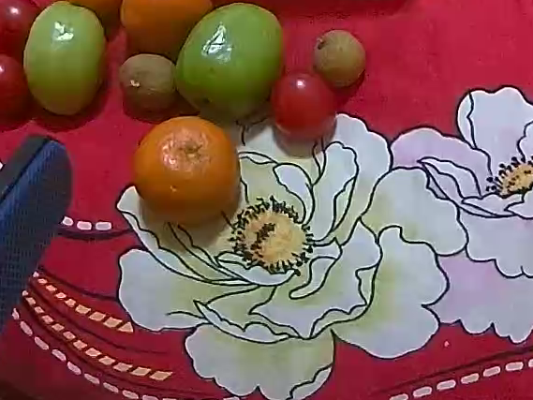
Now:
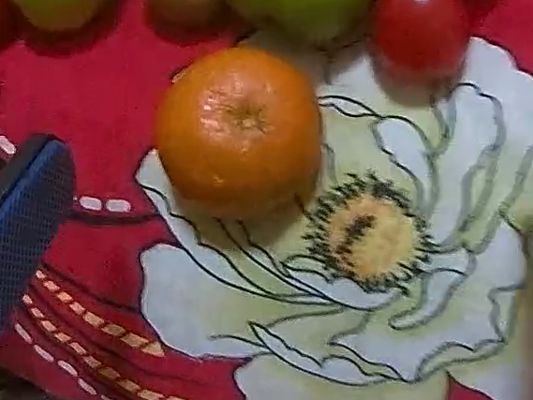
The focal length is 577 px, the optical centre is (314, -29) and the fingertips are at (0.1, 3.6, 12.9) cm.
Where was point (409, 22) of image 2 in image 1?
[296, 100]
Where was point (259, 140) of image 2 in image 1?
[199, 166]
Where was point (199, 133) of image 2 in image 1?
[159, 161]
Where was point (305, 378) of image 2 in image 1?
[234, 342]
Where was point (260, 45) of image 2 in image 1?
[200, 116]
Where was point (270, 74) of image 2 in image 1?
[205, 128]
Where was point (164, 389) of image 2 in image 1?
[133, 360]
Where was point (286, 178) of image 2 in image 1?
[216, 193]
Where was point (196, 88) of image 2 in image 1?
[157, 137]
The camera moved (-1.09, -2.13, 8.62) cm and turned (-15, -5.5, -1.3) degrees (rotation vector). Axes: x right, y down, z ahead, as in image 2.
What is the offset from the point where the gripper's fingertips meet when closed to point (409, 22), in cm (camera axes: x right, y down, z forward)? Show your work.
Match in image 1: (296, 100)
Lens distortion: small
With the camera's turn undone = (296, 100) rotated by (15, 5.5, 1.3) degrees = (350, -53)
Disparity in y = -53 - 22 = -75 px
Pixels from centre = -53 - (-29) = -24 px
Depth = (focal length × move down - pixels from centre × move ahead) / disparity = (577 × (-2.13) - (-24) × 8.62) / (-75) = (-1229.01 - (-206.88)) / (-75) = -1022.13 / (-75) = 13.6 cm
Right of the camera = (x - centre x) × depth / focal length = (409 - 314) × 13.6 / 577 = 2.2 cm
Down from the camera = (y - centre y) × depth / focal length = (22 - (-29)) × 13.6 / 577 = 1.2 cm
Offset = (right, down, depth) - fingertips = (2.2, 1.2, 13.6) - (0.1, 3.6, 12.9) = (2.1, -2.4, 0.7) cm
Between the fingers? no
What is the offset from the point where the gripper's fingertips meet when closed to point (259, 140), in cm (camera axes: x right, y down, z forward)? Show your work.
Match in image 1: (199, 166)
Lens distortion: noticeable, but triangulation still works here
With the camera's turn undone = (199, 166) rotated by (15, 5.5, 1.3) degrees = (258, 5)
Disparity in y = 5 - 140 = -135 px
Pixels from centre = 5 - (-29) = 34 px
Depth = (focal length × move down - pixels from centre × move ahead) / disparity = (577 × (-2.13) - 34 × 8.62) / (-135) = (-1229.01 - 293.08) / (-135) = -1522.09 / (-135) = 11.3 cm
Right of the camera = (x - centre x) × depth / focal length = (259 - 314) × 11.3 / 577 = -1.1 cm
Down from the camera = (y - centre y) × depth / focal length = (140 - (-29)) × 11.3 / 577 = 3.3 cm
Offset = (right, down, depth) - fingertips = (-1.1, 3.3, 11.3) - (0.1, 3.6, 12.9) = (-1.2, -0.3, -1.6) cm
Between the fingers? yes
